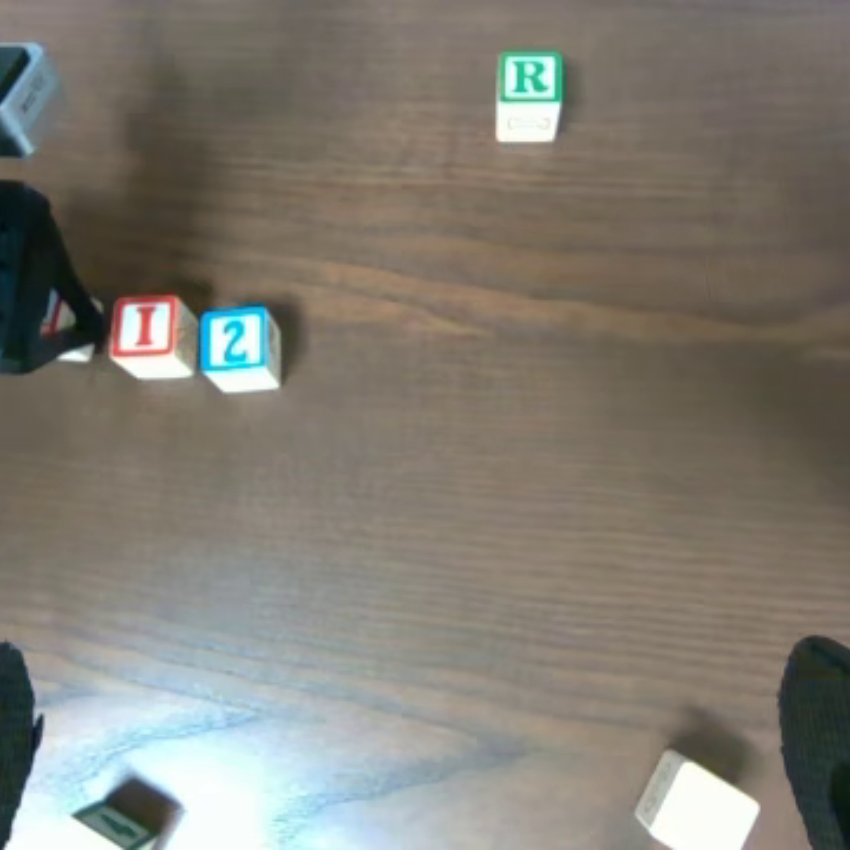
Input: From the viewpoint of someone looking back toward the camera, is the pale block seen at x=242, y=334 on their right or left?
Output: right
Input: To come at the pale wooden cube seen at x=152, y=350 from its side facing the gripper, should you approach it from its left or right, in the camera's view?
Output: right
